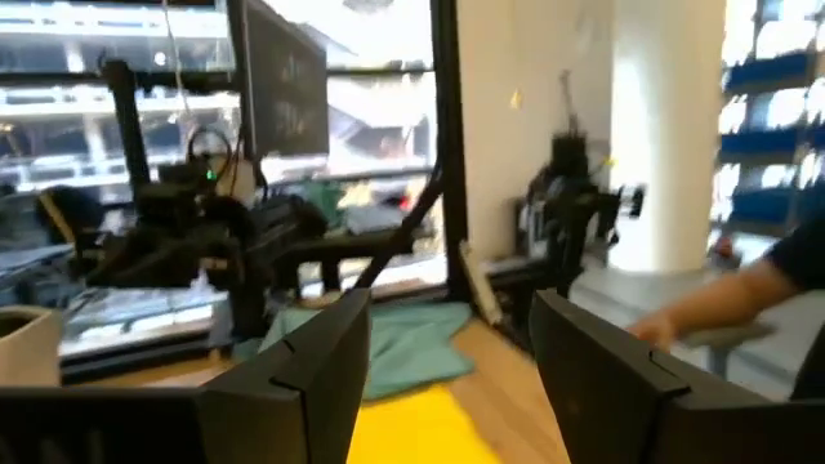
(1) how far left or right do the fingers have to go to be in line with the yellow towel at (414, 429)
I need it in m. Tell me briefly.
Solution: 0.013 meters left or so.
(2) Would the hand remain short of the yellow towel following a 0.6 meters forward move along its axis? Reply YES or NO.
Solution: NO.
(3) Give the up/down error between the gripper's forward axis and the yellow towel, measured in the wrist camera view. I need it in m. Tell me briefly.
Solution: That's 0.284 meters down, gripper frame.
